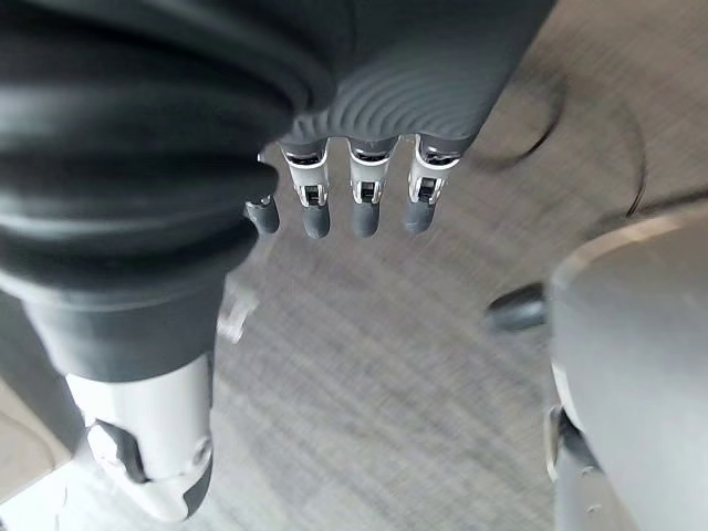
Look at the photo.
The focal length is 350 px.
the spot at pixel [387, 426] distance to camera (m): 0.73
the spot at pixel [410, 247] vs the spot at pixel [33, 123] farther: spot at pixel [410, 247]
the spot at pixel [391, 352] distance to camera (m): 0.70
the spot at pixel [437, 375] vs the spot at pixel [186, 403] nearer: spot at pixel [186, 403]
